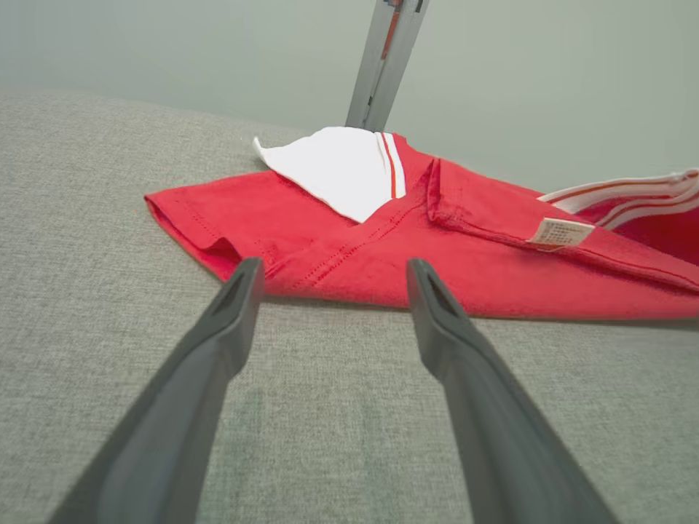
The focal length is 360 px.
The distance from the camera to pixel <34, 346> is 5.0 inches.
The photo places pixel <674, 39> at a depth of 24.5 inches.
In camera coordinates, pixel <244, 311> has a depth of 3.2 inches.
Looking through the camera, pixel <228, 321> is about 3.1 inches away.
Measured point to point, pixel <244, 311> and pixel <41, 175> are 8.1 inches apart.
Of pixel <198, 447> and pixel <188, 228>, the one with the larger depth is pixel <188, 228>.
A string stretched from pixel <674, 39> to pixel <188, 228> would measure 34.8 inches.
